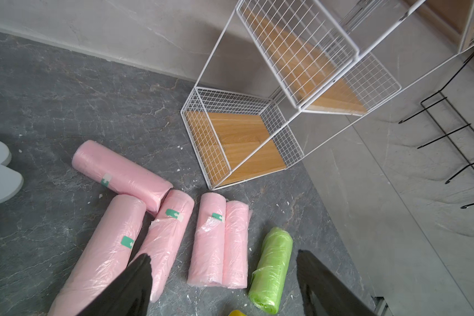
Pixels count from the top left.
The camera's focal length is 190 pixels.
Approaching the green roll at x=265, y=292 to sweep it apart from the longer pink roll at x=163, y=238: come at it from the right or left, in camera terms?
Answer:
left
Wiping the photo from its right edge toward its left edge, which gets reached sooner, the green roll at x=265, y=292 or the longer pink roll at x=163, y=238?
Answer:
the green roll
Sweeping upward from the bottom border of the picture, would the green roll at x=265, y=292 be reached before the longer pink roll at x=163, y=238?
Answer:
yes
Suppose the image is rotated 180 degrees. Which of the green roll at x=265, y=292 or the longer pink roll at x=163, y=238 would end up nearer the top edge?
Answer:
the green roll
